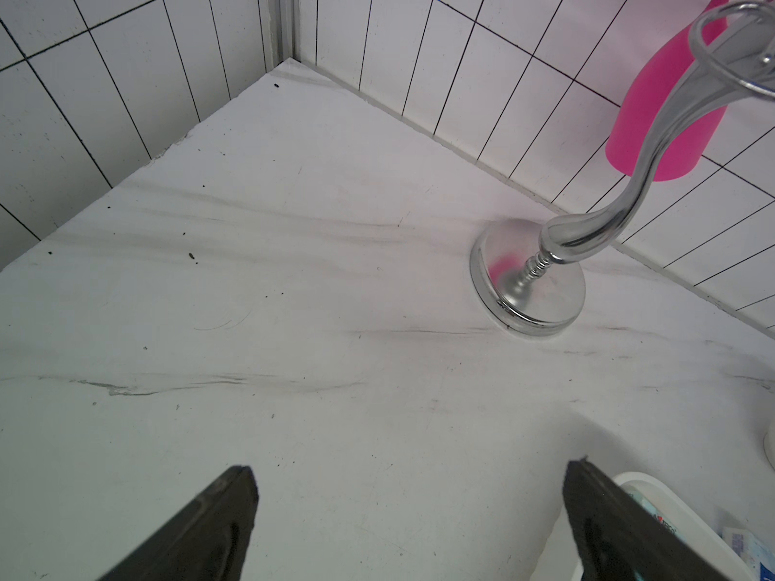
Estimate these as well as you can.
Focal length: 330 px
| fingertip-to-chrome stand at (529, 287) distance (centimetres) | 32.4 |
